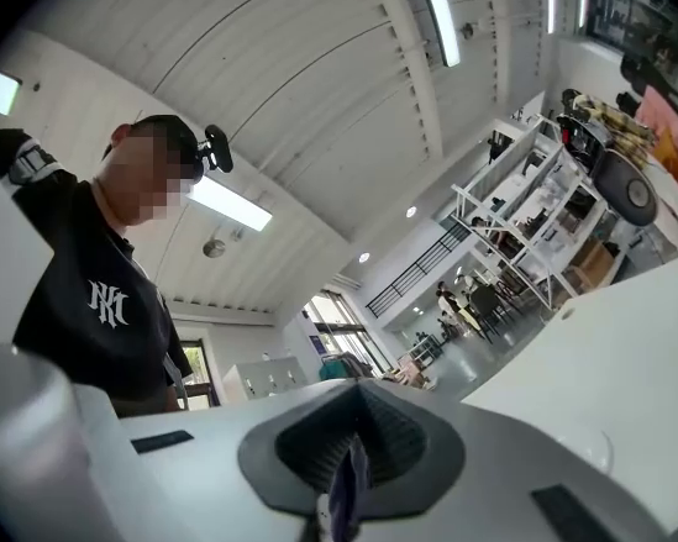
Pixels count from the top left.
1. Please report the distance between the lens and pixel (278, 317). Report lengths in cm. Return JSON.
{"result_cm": 338.4}
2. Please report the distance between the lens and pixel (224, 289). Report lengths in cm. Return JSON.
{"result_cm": 238.9}
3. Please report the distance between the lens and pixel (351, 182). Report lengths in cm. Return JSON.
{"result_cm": 230.3}
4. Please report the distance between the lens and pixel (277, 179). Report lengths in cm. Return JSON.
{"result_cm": 181.5}
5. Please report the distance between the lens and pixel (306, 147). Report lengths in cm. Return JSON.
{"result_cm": 171.6}
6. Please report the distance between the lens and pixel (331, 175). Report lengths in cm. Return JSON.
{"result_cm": 210.1}
